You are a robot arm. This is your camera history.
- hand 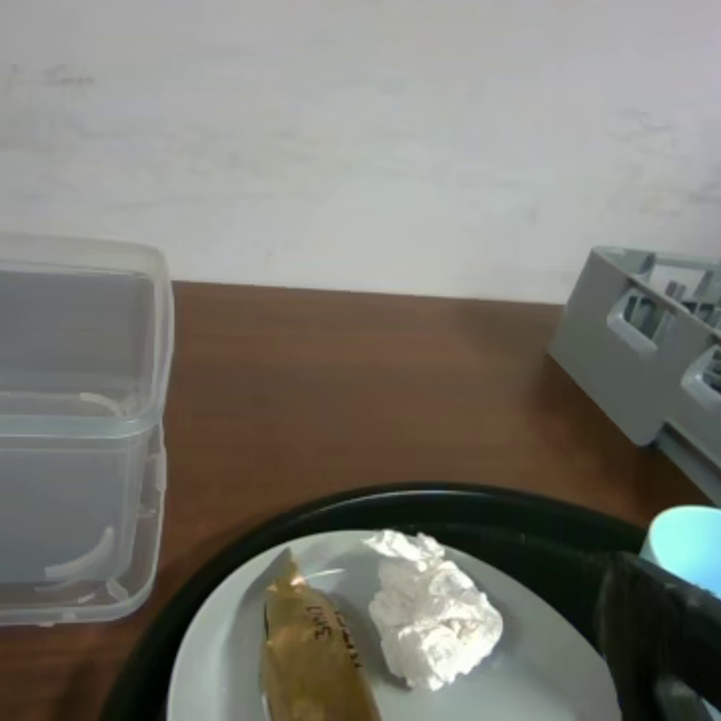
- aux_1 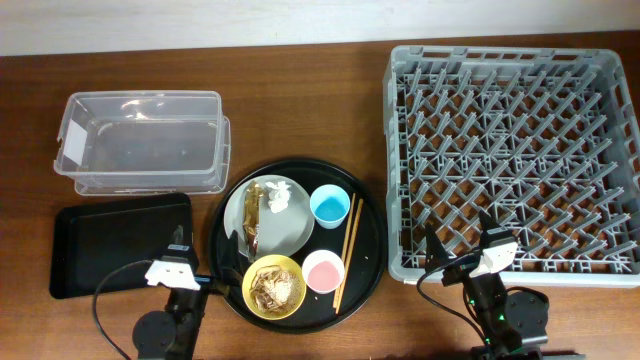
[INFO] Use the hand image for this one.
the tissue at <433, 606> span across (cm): 6.2
